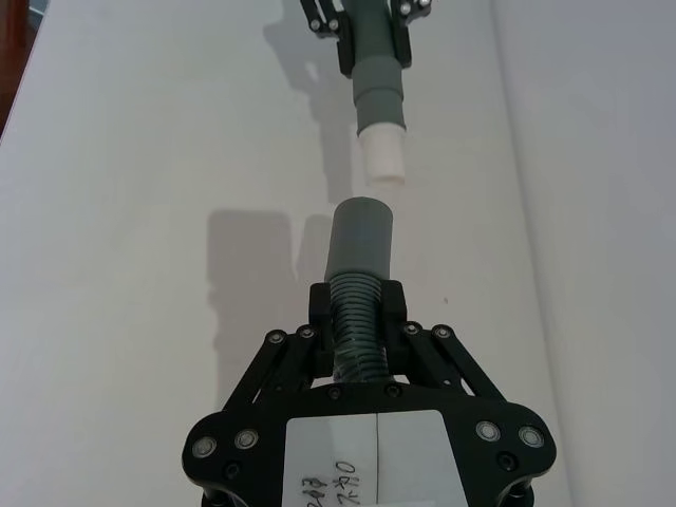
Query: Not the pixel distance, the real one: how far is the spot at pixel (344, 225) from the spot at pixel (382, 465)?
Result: Around 10 cm
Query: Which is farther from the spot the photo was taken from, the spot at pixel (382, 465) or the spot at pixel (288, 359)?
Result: The spot at pixel (288, 359)
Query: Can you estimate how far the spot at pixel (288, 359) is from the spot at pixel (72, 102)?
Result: Around 21 cm
